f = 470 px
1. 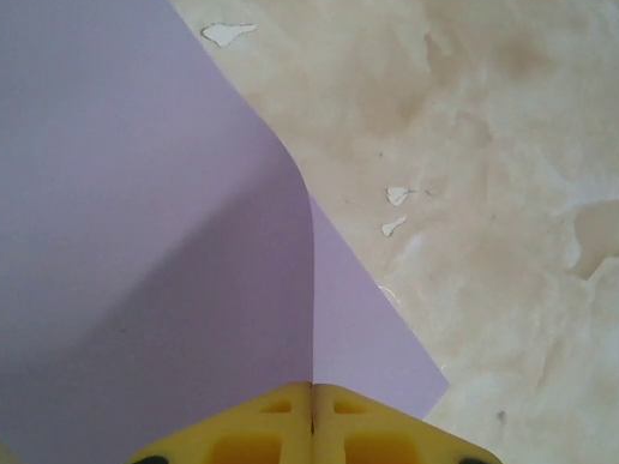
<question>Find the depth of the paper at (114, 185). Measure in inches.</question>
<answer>4.8</answer>
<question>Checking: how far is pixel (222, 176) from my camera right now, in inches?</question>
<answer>5.2</answer>
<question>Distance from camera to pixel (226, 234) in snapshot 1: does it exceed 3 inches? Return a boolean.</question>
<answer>true</answer>
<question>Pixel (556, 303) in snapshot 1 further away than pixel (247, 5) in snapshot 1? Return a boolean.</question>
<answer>true</answer>
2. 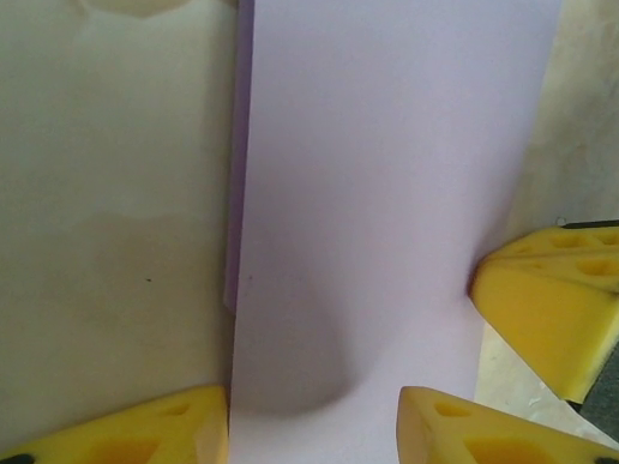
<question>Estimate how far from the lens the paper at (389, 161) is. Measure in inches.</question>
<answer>4.2</answer>
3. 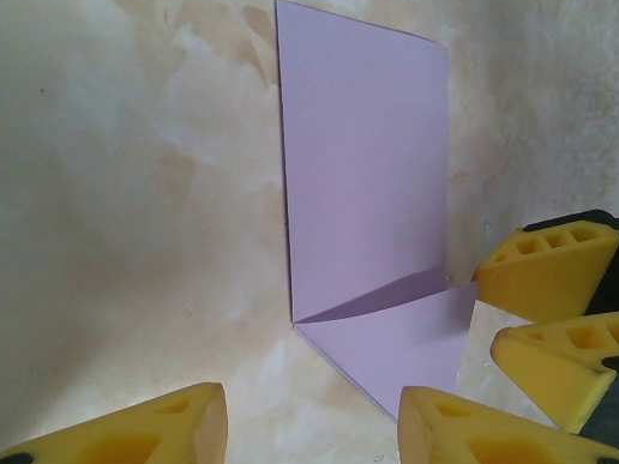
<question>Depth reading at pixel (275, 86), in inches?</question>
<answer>5.4</answer>
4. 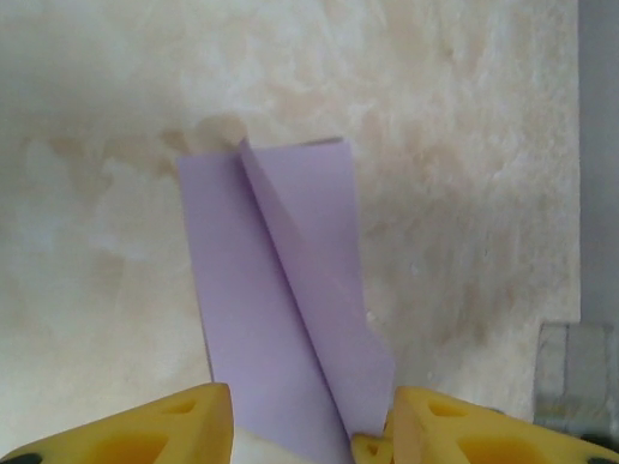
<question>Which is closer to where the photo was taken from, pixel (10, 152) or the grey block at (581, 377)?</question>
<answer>pixel (10, 152)</answer>
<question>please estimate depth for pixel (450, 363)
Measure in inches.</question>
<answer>12.9</answer>
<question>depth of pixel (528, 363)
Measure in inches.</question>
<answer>18.0</answer>
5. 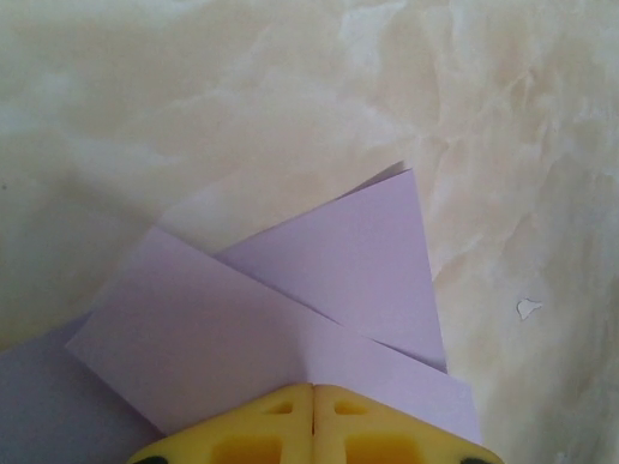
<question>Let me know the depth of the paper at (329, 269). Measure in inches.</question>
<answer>3.8</answer>
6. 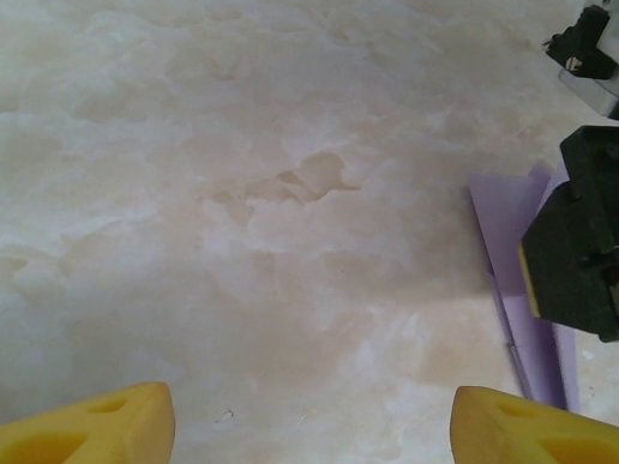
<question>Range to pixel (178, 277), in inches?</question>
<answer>8.4</answer>
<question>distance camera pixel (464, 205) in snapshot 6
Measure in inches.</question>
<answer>10.8</answer>
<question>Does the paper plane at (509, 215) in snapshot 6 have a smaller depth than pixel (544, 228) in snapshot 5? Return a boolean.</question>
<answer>false</answer>
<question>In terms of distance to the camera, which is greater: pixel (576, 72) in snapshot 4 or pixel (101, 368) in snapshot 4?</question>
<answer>pixel (576, 72) in snapshot 4</answer>
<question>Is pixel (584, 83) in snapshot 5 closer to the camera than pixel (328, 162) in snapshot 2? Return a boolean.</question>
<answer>false</answer>
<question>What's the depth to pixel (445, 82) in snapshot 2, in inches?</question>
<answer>4.4</answer>
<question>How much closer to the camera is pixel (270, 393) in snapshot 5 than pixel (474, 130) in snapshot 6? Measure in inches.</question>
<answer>8.5</answer>
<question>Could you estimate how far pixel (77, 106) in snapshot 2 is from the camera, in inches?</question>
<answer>2.6</answer>
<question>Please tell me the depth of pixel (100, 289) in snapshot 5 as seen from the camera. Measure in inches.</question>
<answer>2.7</answer>
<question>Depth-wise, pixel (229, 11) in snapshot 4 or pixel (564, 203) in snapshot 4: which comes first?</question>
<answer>pixel (229, 11) in snapshot 4</answer>
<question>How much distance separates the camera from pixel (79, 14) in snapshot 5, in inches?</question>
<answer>2.5</answer>
